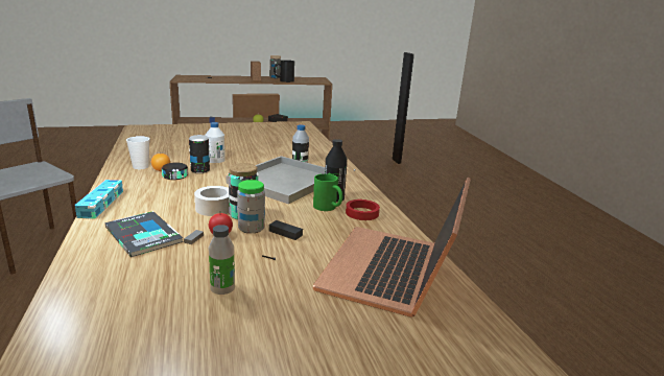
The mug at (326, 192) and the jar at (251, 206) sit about 25 centimeters from each other.
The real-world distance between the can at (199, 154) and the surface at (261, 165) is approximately 22 centimeters.
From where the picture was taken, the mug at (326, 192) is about 129 centimeters away.
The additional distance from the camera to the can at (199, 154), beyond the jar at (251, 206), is 39 centimeters.
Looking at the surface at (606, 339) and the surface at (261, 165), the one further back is the surface at (606, 339).
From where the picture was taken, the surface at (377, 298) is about 91 centimeters away.
